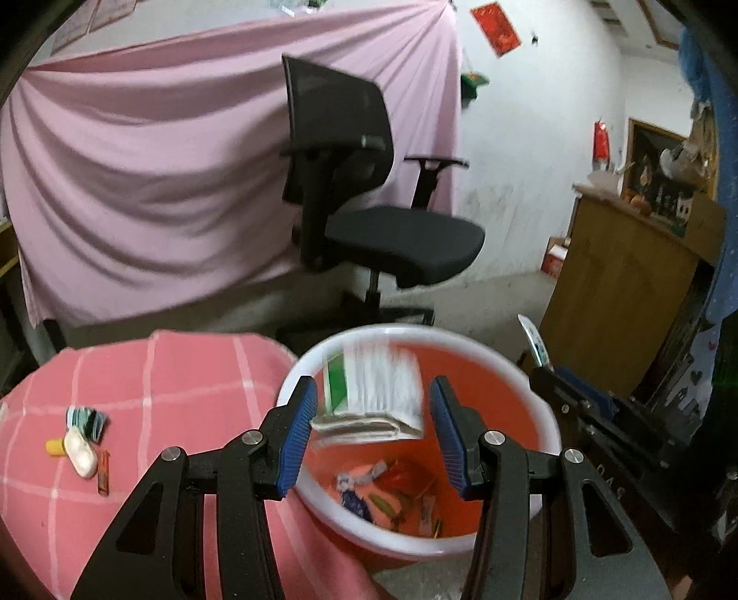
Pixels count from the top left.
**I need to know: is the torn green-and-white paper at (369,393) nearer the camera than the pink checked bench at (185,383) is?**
yep

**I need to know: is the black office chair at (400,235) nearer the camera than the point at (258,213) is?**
yep

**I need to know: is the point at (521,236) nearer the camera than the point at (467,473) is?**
nope

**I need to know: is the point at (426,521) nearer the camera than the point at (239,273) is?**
yep

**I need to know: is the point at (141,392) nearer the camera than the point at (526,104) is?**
yep

